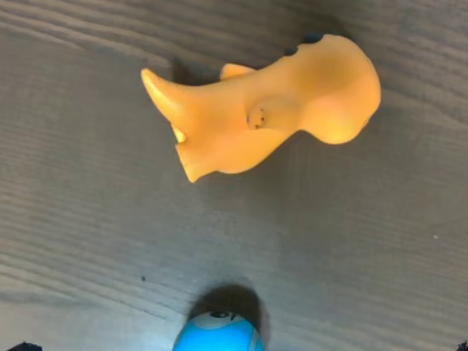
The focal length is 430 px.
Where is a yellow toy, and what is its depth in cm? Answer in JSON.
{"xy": [234, 117], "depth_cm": 25.4}
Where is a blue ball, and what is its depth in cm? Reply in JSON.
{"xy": [219, 349], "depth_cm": 25.2}
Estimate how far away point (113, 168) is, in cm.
31.3
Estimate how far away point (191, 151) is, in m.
0.259
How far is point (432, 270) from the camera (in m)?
0.313
